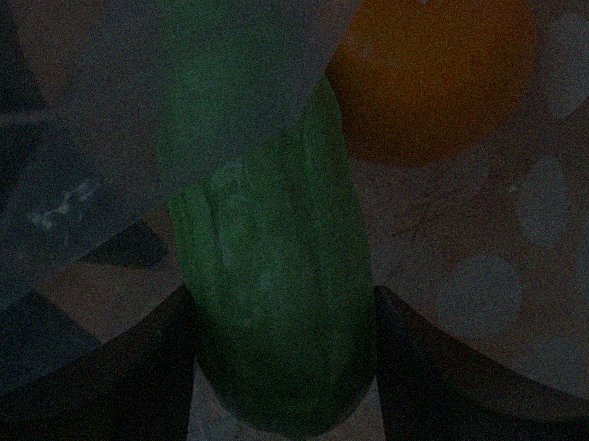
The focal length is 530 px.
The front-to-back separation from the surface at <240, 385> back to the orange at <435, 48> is 45 mm.
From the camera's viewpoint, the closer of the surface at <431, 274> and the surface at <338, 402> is the surface at <338, 402>.
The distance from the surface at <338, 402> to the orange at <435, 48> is 111 mm.
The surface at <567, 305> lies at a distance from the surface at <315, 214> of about 158 mm.
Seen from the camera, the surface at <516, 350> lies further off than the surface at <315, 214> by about 110 mm.
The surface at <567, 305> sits 223 mm from the camera.
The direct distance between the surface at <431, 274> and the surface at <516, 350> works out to 49 mm.
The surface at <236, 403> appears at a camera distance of 125 mm.
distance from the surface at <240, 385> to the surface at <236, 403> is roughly 7 mm
